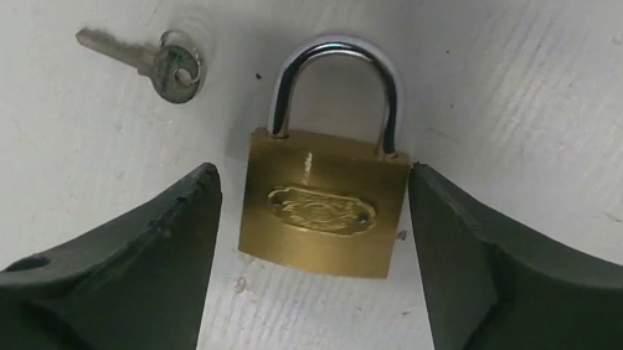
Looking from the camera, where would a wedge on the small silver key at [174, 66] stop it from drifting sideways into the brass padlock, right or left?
right
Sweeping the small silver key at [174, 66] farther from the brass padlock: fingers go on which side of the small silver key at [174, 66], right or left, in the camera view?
right
